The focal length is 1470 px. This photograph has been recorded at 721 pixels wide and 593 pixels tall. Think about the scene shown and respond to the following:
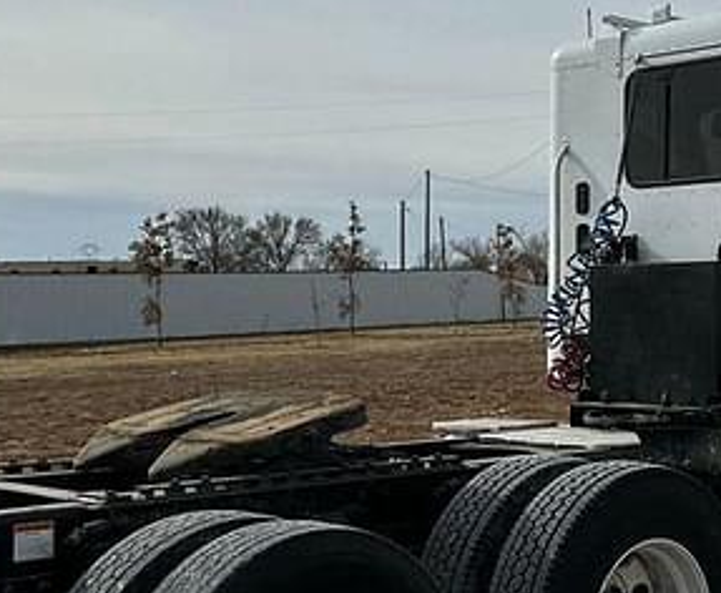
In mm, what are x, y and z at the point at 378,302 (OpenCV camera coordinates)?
(900, 324, 73747)

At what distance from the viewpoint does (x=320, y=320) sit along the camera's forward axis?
70.2m

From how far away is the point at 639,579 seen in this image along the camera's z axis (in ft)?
16.7

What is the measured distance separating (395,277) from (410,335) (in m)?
17.6

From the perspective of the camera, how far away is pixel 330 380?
27.4m

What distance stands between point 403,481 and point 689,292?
6.61 ft

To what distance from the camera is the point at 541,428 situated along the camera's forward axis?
22.7 ft

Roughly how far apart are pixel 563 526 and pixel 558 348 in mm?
2618

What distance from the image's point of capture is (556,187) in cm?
759

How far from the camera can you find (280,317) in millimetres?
69367

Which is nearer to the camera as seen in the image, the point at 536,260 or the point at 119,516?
the point at 119,516

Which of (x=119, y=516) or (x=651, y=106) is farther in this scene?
(x=651, y=106)

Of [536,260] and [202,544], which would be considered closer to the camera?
[202,544]

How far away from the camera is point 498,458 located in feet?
18.9

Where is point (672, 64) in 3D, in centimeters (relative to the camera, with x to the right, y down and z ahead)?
(150, -112, 705)

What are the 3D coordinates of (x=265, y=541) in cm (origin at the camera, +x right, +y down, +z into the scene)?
(-25, 64, 383)

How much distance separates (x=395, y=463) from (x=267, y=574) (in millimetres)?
1660

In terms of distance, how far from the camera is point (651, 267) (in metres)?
6.73

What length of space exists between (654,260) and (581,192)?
0.59 meters

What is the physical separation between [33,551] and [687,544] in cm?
219

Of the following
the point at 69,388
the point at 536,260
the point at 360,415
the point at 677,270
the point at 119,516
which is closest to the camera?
the point at 119,516

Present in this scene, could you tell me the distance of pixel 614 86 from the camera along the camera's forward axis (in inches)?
287

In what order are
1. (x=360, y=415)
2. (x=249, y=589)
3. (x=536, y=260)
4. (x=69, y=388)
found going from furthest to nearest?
(x=536, y=260) > (x=69, y=388) > (x=360, y=415) > (x=249, y=589)
